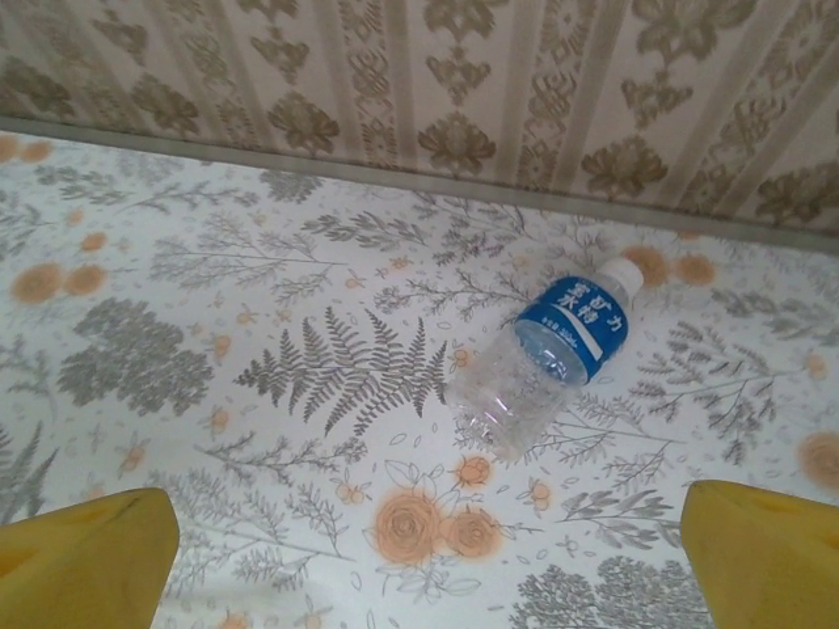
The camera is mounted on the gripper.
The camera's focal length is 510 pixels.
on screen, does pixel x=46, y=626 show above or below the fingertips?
Below.
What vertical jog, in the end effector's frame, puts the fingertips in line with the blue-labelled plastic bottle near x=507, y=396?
Down 13.5 centimetres.
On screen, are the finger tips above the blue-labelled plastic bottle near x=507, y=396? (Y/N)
N.
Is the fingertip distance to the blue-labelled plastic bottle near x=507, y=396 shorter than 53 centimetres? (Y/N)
Y.
